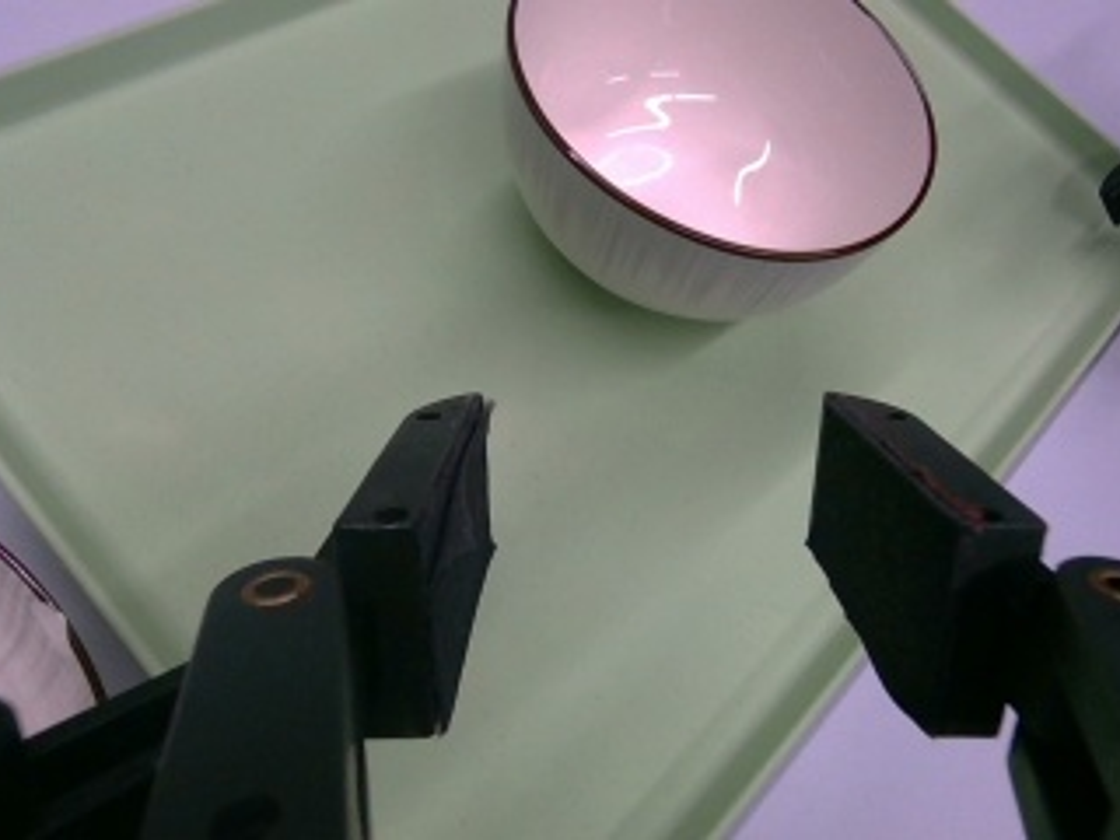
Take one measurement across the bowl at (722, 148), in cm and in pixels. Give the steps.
Physical size ≈ 11.0 cm
Edge pixels: (512, 161), (936, 161)
Size in the image = 936 - 512 = 424 px
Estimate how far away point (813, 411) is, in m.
0.237
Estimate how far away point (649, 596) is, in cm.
20.0
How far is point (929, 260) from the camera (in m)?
0.275
